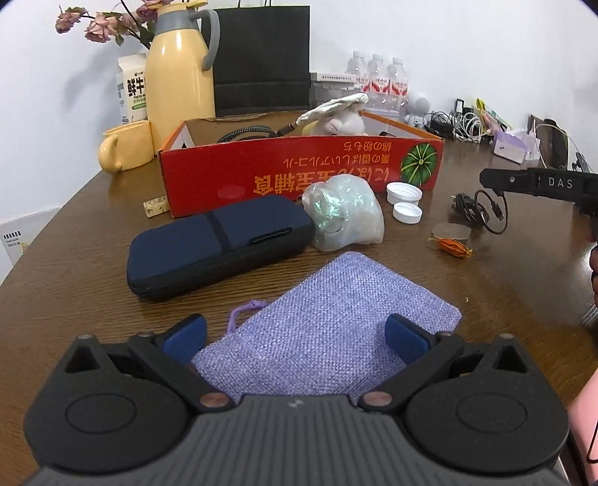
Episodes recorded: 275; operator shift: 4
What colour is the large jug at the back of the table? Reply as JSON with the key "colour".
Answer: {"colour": "yellow"}
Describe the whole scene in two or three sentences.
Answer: A dark gripper with two blue-padded jaws reaches over a brown wooden table holding a fabric pouch, a dark zip case and an open red box. Behind them are a yellow jug, a matching mug, a black paper bag, some flowers and several plastic bottles. Cables and other small items lie toward the right side of the table.
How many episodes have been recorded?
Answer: 275 episodes
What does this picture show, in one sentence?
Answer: It shows a gripper's view of a cluttered wooden table with a cloth pouch between its jaws and a box, a case, a jug and other items beyond.
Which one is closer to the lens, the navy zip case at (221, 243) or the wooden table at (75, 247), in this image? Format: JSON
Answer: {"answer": "navy zip case"}
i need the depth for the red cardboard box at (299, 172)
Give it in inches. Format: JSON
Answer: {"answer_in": 10.7}
